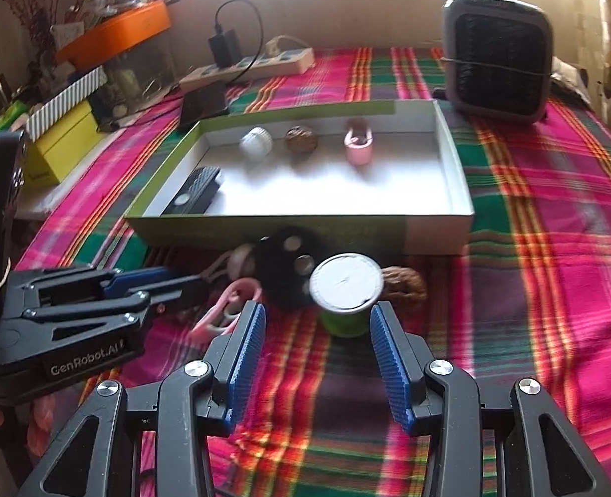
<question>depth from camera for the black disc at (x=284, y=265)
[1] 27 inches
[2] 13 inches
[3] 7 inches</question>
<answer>3</answer>
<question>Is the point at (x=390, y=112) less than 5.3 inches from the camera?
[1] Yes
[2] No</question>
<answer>2</answer>
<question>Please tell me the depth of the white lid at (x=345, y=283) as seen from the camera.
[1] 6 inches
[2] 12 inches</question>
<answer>1</answer>
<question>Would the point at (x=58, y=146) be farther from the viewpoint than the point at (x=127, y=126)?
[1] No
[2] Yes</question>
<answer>1</answer>
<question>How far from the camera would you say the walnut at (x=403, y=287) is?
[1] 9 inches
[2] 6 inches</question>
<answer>2</answer>
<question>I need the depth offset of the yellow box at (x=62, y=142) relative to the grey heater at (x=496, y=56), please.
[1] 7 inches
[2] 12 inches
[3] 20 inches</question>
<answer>1</answer>
